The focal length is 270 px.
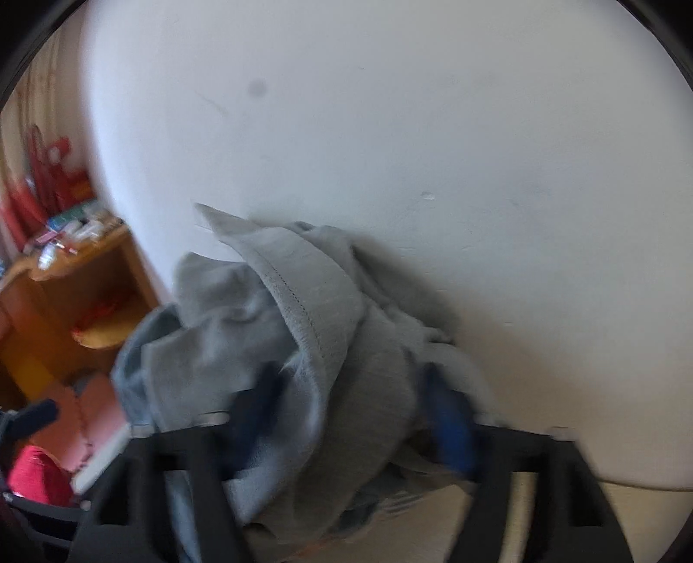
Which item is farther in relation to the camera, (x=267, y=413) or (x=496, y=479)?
(x=267, y=413)

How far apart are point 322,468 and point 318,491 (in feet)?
0.041

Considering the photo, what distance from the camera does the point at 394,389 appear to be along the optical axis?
0.104 meters

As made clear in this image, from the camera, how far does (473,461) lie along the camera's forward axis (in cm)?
6.1

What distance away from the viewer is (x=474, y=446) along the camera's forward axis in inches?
2.52

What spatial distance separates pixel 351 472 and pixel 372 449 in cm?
1.4

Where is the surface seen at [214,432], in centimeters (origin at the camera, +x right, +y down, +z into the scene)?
(-4.0, 4.2, 6.7)

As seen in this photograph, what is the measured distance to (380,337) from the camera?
113 mm

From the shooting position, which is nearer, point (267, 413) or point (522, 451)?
point (522, 451)

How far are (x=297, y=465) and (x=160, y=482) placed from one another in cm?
5.1

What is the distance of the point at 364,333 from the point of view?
0.375 ft

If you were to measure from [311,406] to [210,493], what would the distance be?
0.160ft

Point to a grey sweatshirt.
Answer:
(312, 328)

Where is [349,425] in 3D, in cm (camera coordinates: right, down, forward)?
(0.1, 5.3, 10.0)

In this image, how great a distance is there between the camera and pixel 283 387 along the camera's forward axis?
3.87 inches

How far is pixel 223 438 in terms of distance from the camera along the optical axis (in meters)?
0.067

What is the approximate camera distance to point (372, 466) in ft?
0.320
